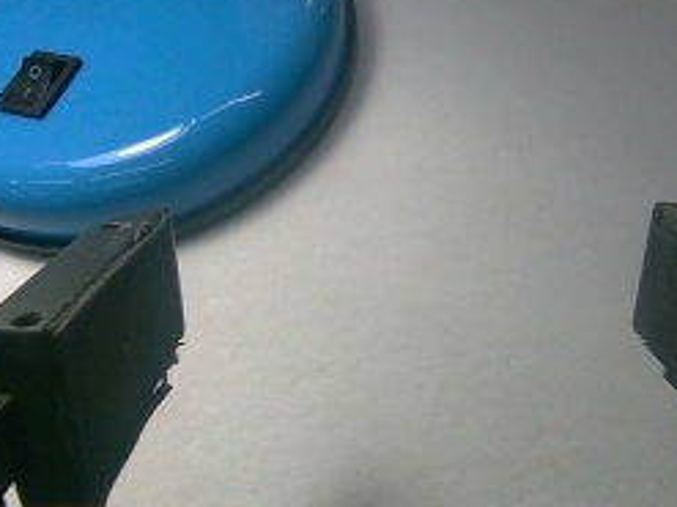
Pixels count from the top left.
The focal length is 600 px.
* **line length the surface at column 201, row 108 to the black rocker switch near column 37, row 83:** 4.6 cm
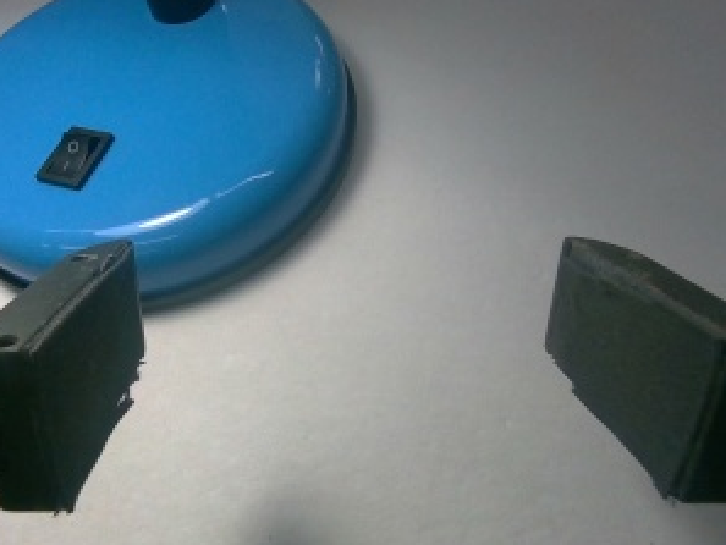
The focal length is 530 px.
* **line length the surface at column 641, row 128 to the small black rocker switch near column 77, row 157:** 17.8 cm
